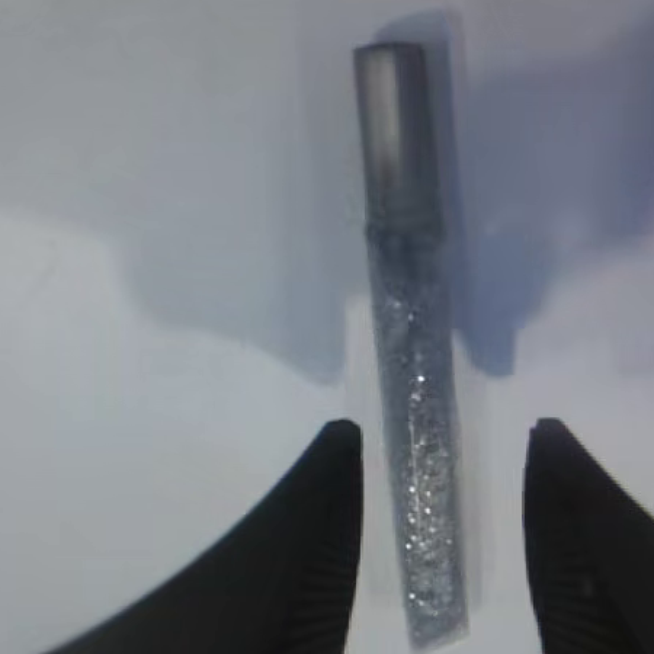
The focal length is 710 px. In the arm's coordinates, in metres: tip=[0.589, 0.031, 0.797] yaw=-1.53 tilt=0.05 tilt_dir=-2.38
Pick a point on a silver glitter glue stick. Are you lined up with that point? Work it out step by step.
Silver glitter glue stick: at (410, 394)
Going straight down, the gripper lands at: (441, 401)
Gap right in the image ≈ -0.006 m
Gap up in the image ≈ 0.002 m
Image right, in the arm's axes = (cos(yaw), sin(yaw)) = (cos(-1.53), sin(-1.53)) = (0.041, -0.999)
Image up, in the arm's axes = (-sin(yaw), cos(yaw)) = (0.999, 0.041)
Move = gap right × image right + gap up × image up = -0.006 × (0.041, -0.999) + 0.002 × (0.999, 0.041) = (0.002, 0.006) m
New position = tip + move = (0.589, 0.031) + (0.002, 0.006) = (0.591, 0.037) m
Length of the move = √(0.002² + 0.006²) = 0.006 m
Lined up (within 0.02 m)? 0.006 < 0.02, so yes
